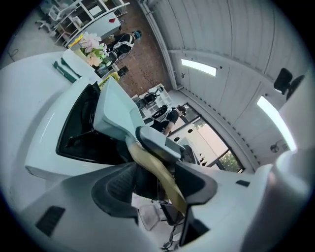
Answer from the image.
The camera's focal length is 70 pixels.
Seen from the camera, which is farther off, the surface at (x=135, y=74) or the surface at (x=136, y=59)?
the surface at (x=135, y=74)

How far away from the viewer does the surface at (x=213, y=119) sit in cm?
246 centimetres

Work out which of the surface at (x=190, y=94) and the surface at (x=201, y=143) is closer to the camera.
the surface at (x=201, y=143)

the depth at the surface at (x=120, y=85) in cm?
273 centimetres

